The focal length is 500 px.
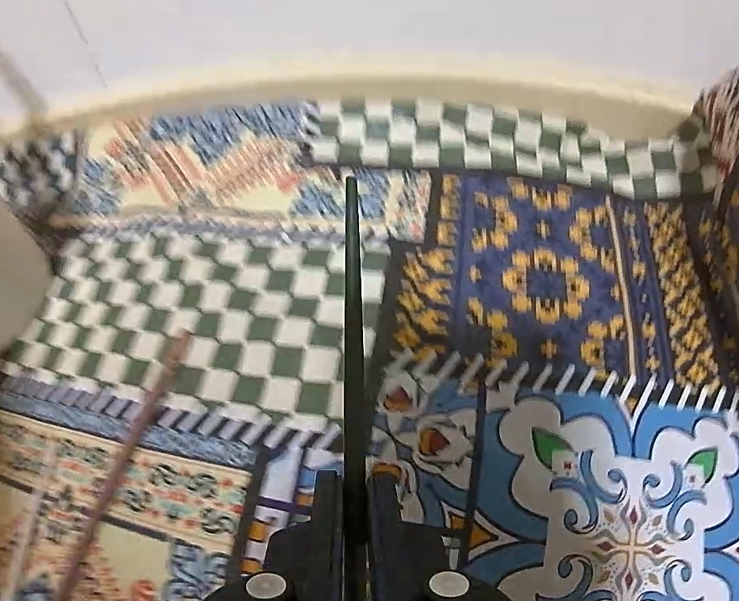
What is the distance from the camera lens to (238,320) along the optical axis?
23.0 centimetres

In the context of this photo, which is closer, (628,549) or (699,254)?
(628,549)

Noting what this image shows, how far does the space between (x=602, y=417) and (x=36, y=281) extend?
0.989 feet

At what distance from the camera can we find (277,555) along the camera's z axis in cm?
8.4

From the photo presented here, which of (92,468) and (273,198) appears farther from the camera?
(273,198)

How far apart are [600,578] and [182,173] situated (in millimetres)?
310

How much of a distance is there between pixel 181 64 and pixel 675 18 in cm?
30.5

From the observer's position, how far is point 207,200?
0.28 m

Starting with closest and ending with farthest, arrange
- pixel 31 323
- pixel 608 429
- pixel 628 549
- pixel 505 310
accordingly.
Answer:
pixel 628 549, pixel 608 429, pixel 505 310, pixel 31 323

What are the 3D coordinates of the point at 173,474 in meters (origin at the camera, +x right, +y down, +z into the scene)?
(-0.082, 0.072, 0.189)

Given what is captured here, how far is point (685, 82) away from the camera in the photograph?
244mm

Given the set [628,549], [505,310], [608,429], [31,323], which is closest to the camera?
[628,549]

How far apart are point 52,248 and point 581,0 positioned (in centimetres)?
35.3

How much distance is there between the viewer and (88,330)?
236mm

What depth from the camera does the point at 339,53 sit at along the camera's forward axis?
27.6 cm

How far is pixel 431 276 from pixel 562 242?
73 mm

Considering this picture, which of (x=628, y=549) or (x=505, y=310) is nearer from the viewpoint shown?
(x=628, y=549)

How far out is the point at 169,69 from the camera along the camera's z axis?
290mm

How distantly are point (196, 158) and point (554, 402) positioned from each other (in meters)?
0.25

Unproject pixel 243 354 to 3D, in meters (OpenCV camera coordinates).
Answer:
(-0.057, 0.024, 0.219)

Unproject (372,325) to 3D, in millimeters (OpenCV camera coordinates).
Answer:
(1, 11, 222)

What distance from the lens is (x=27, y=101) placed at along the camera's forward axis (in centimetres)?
30.4

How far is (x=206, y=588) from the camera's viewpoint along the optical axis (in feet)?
0.53
